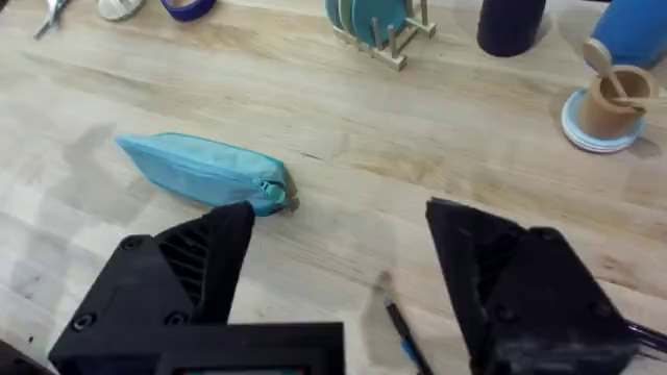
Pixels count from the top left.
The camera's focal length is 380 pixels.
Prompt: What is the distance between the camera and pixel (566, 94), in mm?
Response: approximately 468 millimetres

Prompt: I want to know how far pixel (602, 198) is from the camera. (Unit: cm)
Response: approximately 41.7 centimetres

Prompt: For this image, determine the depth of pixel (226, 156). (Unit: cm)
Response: approximately 45.8 centimetres

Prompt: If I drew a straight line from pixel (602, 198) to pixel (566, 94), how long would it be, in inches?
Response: approximately 5.4 inches

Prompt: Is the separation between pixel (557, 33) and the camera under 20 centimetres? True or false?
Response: false

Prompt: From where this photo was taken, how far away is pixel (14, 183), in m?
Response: approximately 0.625 metres

